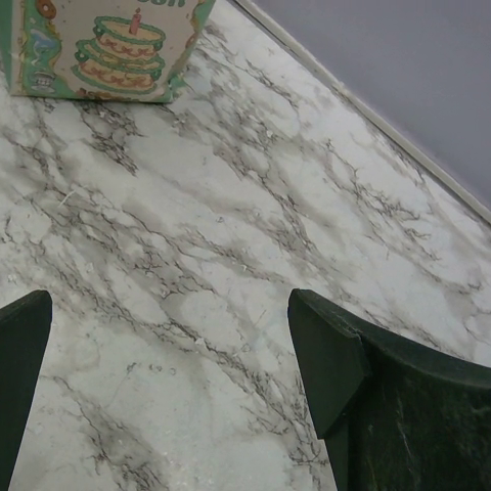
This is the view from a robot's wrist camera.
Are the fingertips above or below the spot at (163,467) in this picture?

above

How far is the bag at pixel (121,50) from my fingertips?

326 mm

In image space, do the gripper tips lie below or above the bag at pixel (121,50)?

below

